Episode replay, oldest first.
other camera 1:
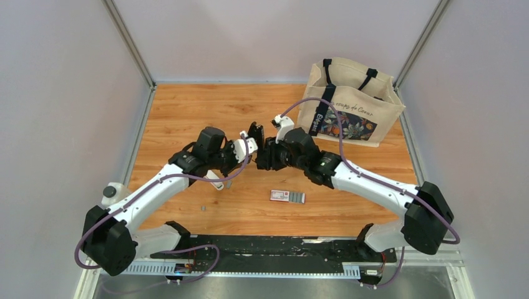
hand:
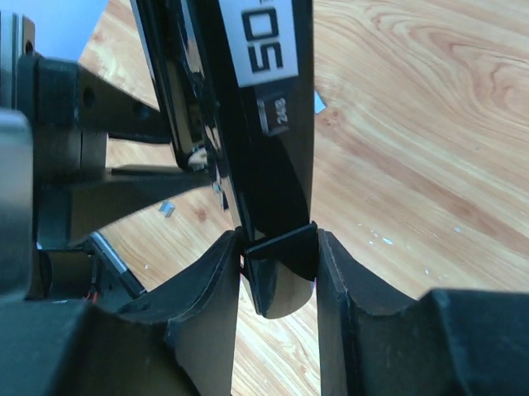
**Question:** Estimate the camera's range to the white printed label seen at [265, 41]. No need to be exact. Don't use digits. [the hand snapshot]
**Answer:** nine centimetres

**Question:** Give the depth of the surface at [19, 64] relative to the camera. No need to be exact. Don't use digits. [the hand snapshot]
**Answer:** eleven centimetres

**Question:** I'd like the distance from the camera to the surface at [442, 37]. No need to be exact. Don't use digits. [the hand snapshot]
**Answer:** twenty-nine centimetres

